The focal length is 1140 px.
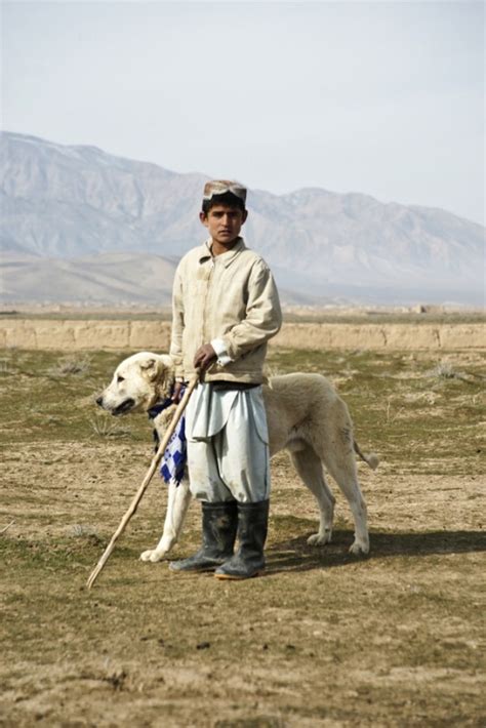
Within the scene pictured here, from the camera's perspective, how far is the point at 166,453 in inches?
272

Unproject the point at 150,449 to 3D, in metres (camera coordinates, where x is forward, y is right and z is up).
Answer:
(12.73, -1.04, -0.96)

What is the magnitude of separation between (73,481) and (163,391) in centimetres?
382

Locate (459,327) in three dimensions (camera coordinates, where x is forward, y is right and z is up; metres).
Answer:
(33.16, 6.32, 1.06)

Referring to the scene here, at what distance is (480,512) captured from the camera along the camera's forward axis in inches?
354

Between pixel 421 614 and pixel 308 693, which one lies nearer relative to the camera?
pixel 308 693

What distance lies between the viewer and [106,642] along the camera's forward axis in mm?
5301

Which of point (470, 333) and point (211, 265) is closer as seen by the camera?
point (211, 265)

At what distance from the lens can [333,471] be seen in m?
7.28

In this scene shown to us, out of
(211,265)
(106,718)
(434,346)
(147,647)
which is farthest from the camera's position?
(434,346)

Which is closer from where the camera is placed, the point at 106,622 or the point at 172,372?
the point at 106,622

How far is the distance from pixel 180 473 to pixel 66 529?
164 cm

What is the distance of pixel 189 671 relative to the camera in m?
4.84

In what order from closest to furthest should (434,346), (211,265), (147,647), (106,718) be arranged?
(106,718) → (147,647) → (211,265) → (434,346)

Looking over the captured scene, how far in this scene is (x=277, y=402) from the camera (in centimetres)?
709

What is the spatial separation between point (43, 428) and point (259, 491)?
8.51 meters

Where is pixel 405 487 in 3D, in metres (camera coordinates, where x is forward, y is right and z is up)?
(10.41, 1.49, -1.13)

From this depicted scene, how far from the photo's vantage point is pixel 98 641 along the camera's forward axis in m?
5.32

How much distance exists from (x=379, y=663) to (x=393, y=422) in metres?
10.6

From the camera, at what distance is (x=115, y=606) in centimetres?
596

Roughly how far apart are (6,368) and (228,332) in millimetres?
17152

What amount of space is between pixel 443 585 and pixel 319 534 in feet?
4.71

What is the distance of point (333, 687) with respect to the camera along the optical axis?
183 inches
